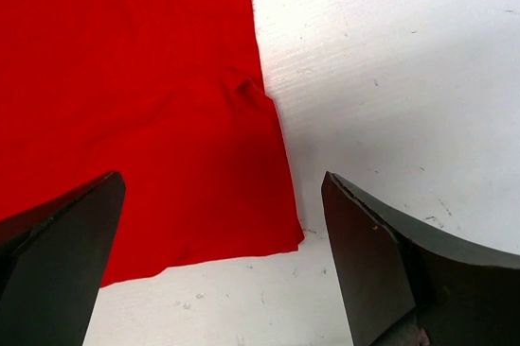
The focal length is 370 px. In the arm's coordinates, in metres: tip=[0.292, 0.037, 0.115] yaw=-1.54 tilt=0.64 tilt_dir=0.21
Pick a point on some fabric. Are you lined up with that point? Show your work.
Fabric: pixel (96, 44)
Spot straight below the gripper: (249, 126)
Gap right in the picture ≈ -0.102 m
Gap up in the picture ≈ 0.052 m
Picture right, in the arm's axes = (cos(yaw), sin(yaw)) = (cos(-1.54), sin(-1.54)) = (0.031, -1.000)
Picture up, in the arm's axes = (-sin(yaw), cos(yaw)) = (1.000, 0.031)
Move = gap right × picture right + gap up × picture up = -0.102 × (0.031, -1.000) + 0.052 × (1.000, 0.031) = (0.049, 0.104) m
Goal = tip + move = (0.292, 0.037) + (0.049, 0.104) = (0.341, 0.141) m
Length of the move = √(0.049² + 0.104²) = 0.115 m
Lined up (within 0.02 m)? 0.115 ≥ 0.02, so no
